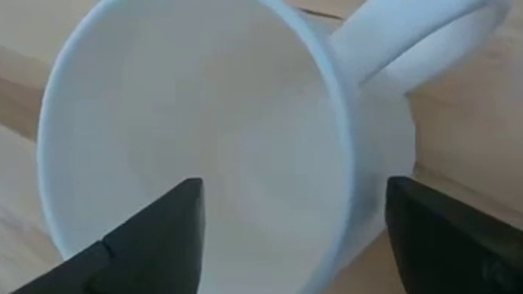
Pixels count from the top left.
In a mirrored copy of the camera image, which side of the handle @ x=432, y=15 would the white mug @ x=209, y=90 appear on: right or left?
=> right
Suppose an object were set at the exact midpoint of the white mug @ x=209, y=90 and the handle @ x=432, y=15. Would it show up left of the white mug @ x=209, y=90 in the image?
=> no
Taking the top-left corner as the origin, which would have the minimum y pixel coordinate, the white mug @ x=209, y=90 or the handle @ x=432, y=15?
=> the handle
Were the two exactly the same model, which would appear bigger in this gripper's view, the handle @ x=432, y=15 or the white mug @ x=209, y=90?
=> the handle
